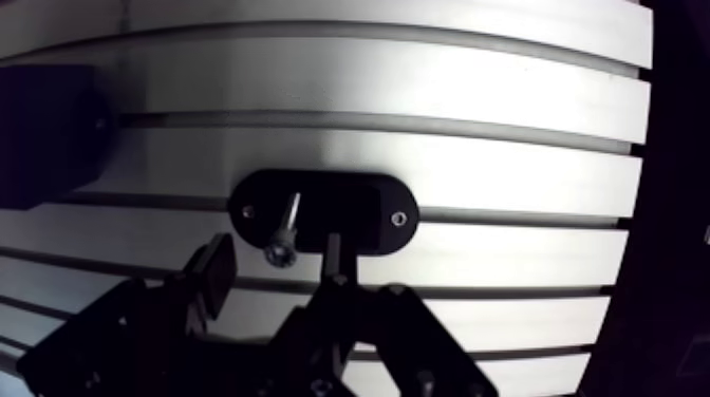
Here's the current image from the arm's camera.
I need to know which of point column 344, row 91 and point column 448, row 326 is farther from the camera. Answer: Point column 448, row 326.
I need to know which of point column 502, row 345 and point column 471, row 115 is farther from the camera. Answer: Point column 502, row 345.
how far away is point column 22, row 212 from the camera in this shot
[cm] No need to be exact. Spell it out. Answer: Twenty-three centimetres.
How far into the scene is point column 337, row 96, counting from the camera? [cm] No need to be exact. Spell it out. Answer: Twenty-one centimetres.
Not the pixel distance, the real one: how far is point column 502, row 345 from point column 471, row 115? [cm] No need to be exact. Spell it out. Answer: Sixteen centimetres.
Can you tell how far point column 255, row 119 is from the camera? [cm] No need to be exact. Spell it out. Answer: Twenty-two centimetres.
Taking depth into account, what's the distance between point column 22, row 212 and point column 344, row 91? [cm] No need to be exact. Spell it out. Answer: Twenty-six centimetres.
